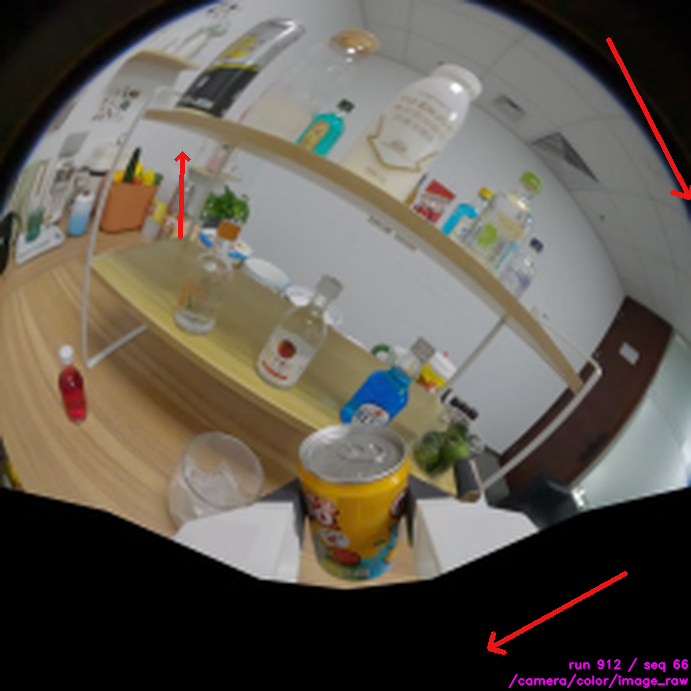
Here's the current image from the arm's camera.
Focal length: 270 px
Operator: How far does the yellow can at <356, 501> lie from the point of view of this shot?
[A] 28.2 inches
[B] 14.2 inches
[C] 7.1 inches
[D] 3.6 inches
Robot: [D]
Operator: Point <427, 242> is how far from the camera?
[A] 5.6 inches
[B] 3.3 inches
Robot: [A]
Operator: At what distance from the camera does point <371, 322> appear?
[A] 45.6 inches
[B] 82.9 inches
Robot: [B]
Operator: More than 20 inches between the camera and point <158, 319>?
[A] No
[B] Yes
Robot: [A]
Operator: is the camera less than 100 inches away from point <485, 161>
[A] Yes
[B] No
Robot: [A]
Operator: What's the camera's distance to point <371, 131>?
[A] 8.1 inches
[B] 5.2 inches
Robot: [B]
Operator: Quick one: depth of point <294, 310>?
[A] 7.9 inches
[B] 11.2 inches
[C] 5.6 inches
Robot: [A]
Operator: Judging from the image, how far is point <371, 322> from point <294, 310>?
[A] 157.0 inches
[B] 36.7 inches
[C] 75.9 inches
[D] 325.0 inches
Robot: [C]
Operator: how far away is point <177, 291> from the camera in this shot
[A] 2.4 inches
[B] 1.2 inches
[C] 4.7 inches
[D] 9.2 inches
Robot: [D]
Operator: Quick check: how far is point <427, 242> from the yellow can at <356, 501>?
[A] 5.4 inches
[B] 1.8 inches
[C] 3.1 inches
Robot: [A]
